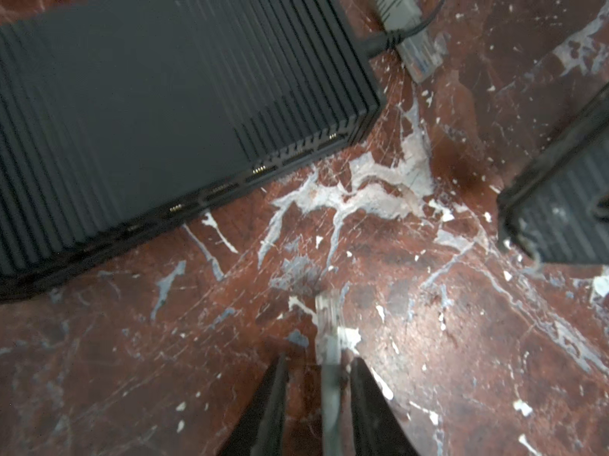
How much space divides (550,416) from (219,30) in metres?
0.192

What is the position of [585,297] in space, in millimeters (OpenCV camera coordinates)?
(132, 30, 113)

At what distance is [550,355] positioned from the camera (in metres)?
0.109

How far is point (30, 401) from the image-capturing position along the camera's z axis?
9.2 centimetres

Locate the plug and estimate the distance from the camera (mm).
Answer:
[327,323], 102 mm

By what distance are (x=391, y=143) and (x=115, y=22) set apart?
0.344 ft

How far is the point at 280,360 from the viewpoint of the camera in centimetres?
9.2

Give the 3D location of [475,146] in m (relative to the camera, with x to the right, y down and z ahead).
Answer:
(0.081, -0.036, 0.116)

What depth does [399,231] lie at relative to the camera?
109 mm

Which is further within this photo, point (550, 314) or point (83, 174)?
point (550, 314)

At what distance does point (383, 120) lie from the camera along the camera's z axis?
114 millimetres

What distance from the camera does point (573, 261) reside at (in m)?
0.059

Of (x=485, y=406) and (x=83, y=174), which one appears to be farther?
(x=485, y=406)

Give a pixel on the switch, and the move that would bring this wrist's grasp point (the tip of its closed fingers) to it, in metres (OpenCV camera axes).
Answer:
(132,118), offset (-0.055, -0.081, -0.015)

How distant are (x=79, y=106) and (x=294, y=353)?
103mm

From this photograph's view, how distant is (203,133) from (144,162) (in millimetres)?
19

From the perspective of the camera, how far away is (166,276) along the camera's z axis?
3.93 inches

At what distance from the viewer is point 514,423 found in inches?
4.10

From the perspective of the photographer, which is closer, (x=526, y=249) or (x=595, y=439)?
(x=526, y=249)
